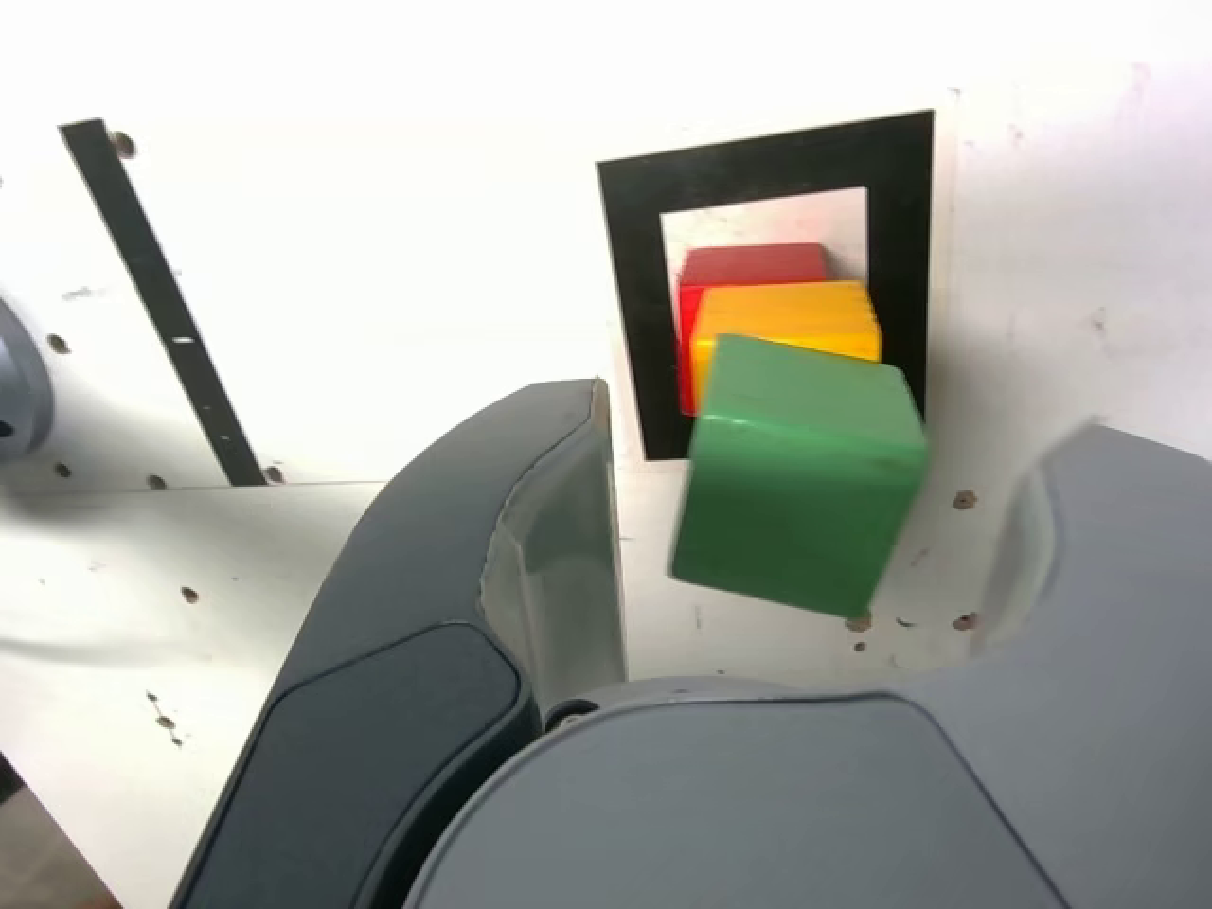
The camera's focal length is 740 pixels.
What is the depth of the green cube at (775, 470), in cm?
12.1
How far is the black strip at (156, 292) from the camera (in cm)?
27.6
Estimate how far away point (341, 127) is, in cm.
23.9
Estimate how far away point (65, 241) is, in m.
0.28
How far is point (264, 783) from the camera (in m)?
0.06
